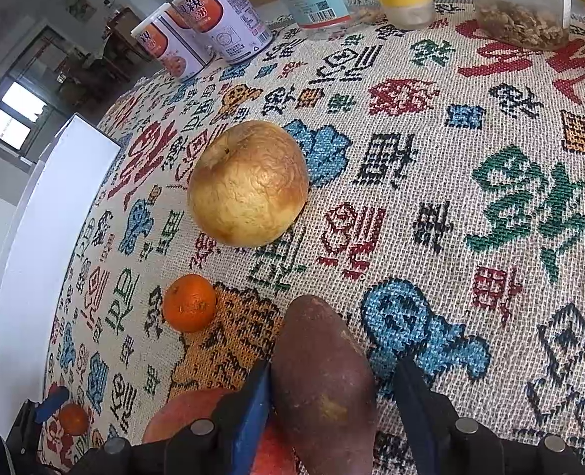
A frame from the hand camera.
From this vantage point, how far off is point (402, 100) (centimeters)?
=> Around 18 cm.
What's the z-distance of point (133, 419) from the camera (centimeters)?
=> Around 18 cm.
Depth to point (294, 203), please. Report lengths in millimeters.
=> Around 153 mm.
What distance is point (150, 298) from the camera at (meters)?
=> Around 0.21 m.
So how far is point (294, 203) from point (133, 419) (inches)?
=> Around 8 in.
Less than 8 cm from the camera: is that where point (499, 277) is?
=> No.
